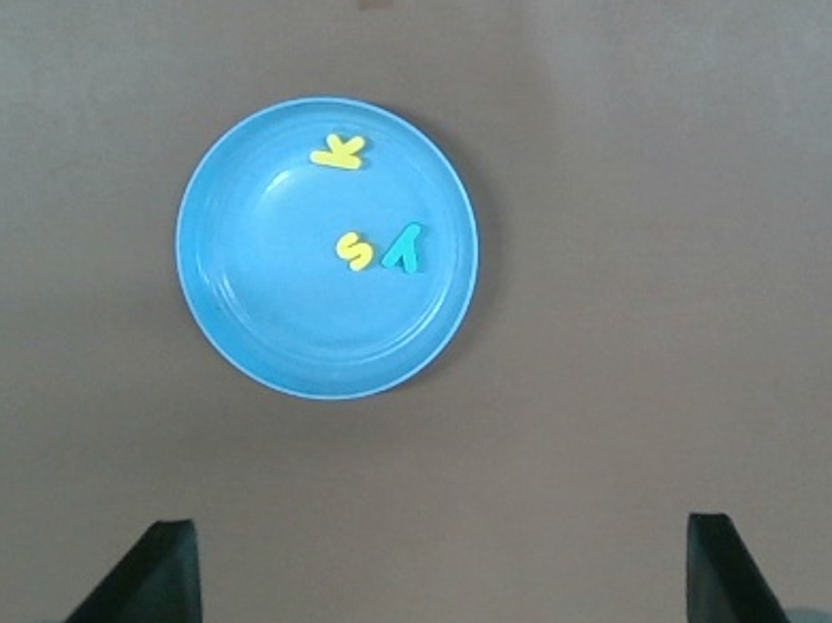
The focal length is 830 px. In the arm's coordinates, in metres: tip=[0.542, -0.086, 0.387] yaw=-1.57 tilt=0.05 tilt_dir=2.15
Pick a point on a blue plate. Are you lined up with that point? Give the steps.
Blue plate: at (269, 276)
Where the gripper would land: (509, 245)
Offset right in the picture ≈ -0.163 m
Offset up in the picture ≈ -0.017 m
Picture right, in the arm's axes = (cos(yaw), sin(yaw)) = (cos(-1.57), sin(-1.57)) = (0.001, -1.000)
Picture up, in the arm's axes = (-sin(yaw), cos(yaw)) = (1.000, 0.001)
Move = offset right × picture right + offset up × picture up = -0.163 × (0.001, -1.000) + (-0.017) × (1.000, 0.001) = (-0.017, 0.163) m
Target = tip + move = (0.542, -0.086) + (-0.017, 0.163) = (0.525, 0.077) m
Distance to move = √((-0.017)² + 0.163²) = 0.164 m
Lined up (within 0.02 m)? 0.164 ≥ 0.02, so no
